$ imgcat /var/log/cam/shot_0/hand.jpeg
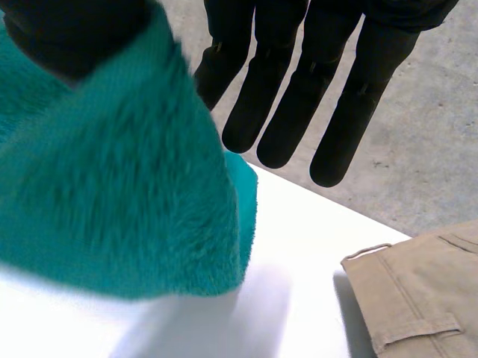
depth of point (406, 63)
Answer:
about 51.9 cm
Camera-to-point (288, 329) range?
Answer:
about 25.3 cm
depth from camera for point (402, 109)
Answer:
about 54.0 cm
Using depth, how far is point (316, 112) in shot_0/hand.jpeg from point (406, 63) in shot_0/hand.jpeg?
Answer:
about 17.4 cm
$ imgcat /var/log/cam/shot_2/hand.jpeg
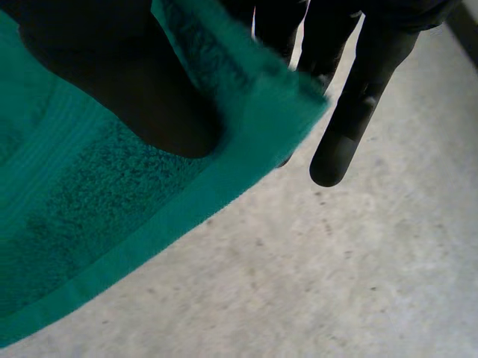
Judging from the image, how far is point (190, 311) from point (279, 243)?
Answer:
about 21.0 cm
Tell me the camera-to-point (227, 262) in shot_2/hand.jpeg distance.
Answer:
about 54.1 cm
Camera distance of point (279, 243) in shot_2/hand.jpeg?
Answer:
about 58.7 cm
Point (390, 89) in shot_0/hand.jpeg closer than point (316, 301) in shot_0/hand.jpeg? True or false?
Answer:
false
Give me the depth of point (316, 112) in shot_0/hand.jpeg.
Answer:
about 58.5 cm
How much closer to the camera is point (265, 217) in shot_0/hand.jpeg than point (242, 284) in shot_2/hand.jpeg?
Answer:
10.4 cm
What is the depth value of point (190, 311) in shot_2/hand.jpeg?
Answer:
about 49.9 cm
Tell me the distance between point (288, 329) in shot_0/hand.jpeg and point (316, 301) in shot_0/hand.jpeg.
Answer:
about 5.5 cm
